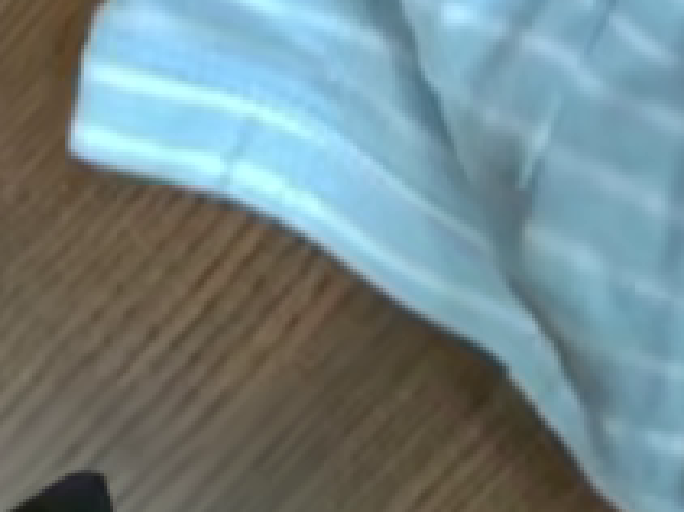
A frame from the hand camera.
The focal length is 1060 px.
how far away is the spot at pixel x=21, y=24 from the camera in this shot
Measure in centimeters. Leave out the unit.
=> 18.0
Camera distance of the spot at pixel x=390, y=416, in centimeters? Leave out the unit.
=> 17.1
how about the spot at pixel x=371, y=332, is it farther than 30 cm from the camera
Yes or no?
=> No.
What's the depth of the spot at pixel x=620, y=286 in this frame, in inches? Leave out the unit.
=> 5.7
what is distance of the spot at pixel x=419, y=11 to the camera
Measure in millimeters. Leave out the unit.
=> 152
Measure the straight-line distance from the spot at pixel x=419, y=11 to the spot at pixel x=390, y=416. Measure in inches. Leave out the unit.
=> 2.5
